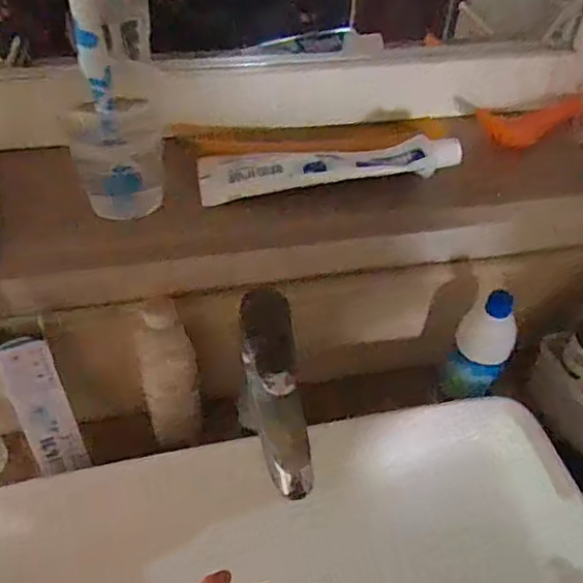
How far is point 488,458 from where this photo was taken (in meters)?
0.672

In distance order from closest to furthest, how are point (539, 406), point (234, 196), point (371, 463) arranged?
point (234, 196) < point (371, 463) < point (539, 406)

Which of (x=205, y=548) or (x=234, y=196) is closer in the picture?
(x=234, y=196)

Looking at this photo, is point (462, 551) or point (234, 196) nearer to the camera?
point (234, 196)

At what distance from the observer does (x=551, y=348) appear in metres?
0.738

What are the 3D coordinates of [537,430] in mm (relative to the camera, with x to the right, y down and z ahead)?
(267, 151, 661)

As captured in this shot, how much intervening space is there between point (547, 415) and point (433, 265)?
0.264m

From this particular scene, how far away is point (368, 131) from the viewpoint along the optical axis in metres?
0.505

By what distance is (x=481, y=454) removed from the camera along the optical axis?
0.677 m

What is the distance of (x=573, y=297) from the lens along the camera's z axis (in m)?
0.774

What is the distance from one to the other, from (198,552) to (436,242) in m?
0.446

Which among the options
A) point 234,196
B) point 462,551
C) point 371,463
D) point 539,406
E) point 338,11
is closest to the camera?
point 234,196

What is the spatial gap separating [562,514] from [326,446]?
0.880 feet

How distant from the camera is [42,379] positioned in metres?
0.612

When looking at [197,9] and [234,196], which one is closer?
[234,196]

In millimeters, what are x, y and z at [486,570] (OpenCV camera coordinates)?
(205, 293, 637)

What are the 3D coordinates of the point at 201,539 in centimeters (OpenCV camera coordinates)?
(-10.3, 28.3, 69.3)

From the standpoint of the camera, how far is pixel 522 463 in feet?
2.148

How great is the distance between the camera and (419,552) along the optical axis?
26.45 inches

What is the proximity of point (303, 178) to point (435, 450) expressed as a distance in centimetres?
41.2

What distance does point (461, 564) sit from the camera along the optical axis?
2.133 ft

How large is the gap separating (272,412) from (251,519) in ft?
0.888

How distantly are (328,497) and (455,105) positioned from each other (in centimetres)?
46.1
